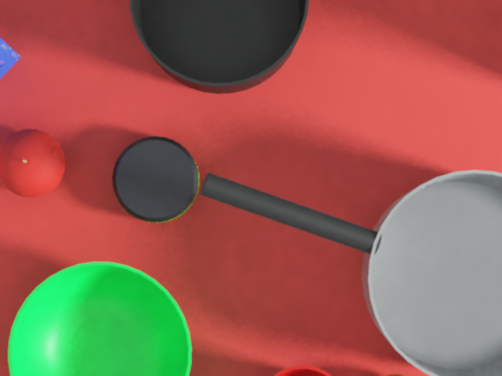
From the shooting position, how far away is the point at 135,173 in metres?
1.42

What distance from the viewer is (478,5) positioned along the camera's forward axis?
57.41 inches

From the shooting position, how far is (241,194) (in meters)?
1.31

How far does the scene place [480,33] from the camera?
1457 millimetres

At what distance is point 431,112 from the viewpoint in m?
1.45

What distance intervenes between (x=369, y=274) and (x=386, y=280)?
0.11 metres

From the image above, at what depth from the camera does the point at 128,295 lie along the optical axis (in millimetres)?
1431

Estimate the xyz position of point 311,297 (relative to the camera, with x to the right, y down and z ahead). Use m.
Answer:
(0.061, 0.110, 1.447)

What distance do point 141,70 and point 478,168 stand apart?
13.92 inches

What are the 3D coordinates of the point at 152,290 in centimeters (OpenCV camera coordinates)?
(-9.6, 10.0, 140.7)

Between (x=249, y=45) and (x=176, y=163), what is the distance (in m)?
0.14

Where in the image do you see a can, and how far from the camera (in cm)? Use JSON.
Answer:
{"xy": [155, 179], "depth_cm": 141.5}

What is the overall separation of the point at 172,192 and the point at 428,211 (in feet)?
0.85

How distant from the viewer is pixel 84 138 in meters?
1.45

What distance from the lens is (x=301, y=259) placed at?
144.8cm
